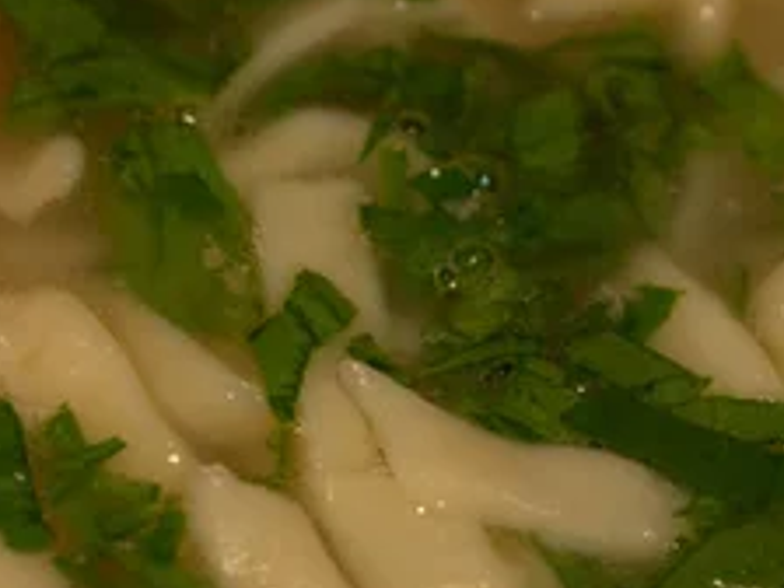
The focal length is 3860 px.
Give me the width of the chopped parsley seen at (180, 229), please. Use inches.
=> 0.4
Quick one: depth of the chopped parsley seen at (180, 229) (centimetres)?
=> 29.4
